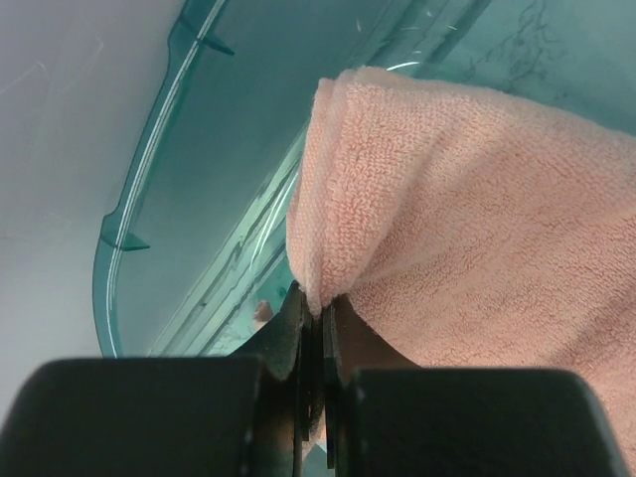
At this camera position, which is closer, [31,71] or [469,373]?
[469,373]

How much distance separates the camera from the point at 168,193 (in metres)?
0.18

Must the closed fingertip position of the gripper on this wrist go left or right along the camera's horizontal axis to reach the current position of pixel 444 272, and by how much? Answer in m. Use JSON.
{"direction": "right", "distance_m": 0.048}

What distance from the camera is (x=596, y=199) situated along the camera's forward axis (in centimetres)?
13.6

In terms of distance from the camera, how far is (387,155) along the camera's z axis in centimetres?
12.5

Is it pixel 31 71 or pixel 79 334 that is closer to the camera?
pixel 31 71

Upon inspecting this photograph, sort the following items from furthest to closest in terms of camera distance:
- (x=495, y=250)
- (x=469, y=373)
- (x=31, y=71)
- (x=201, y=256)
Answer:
(x=201, y=256) → (x=495, y=250) → (x=31, y=71) → (x=469, y=373)

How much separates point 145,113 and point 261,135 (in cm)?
5.3

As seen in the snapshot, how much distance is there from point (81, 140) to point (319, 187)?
0.325 ft

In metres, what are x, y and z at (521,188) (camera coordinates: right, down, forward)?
(0.071, -0.018, 0.139)

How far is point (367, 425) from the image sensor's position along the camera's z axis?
3.2cm

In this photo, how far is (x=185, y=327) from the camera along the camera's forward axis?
288 mm

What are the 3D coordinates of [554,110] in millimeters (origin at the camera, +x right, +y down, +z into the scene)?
(82, -46, 137)

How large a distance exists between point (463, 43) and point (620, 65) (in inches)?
2.43

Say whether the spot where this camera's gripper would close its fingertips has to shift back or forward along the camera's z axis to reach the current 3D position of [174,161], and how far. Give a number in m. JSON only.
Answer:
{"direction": "forward", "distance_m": 0.025}

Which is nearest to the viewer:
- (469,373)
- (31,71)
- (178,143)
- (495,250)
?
(469,373)

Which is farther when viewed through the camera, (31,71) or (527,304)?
(527,304)

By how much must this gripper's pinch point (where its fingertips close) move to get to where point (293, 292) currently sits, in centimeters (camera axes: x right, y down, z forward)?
(-0.8, -0.1, -2.1)

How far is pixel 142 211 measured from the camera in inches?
7.13

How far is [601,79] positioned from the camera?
15.6cm

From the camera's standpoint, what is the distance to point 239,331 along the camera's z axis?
263 mm

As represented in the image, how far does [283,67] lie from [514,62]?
0.10 meters

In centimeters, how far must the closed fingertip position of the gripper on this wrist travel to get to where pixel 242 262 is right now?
11.2

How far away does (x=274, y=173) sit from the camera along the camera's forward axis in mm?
219

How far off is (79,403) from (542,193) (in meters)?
0.15

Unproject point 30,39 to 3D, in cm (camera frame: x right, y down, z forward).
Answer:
(-8.6, -5.9, 11.3)
